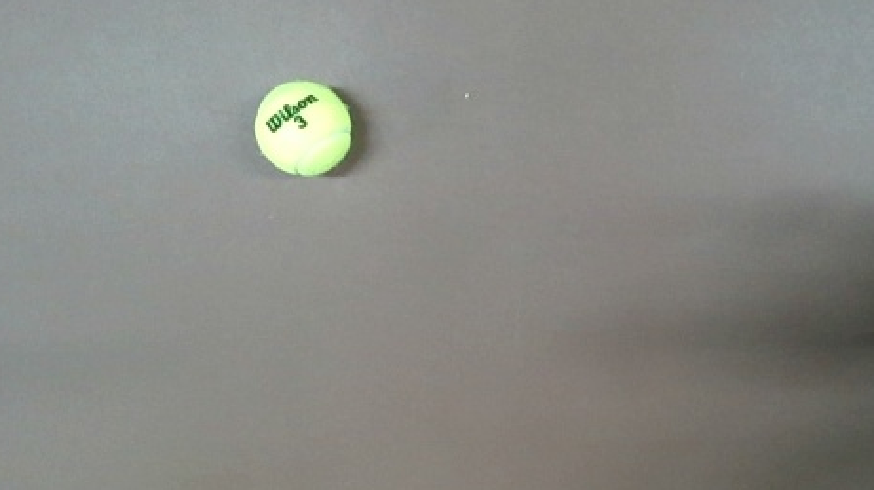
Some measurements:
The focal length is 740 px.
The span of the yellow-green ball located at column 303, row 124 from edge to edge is 6.7 centimeters.
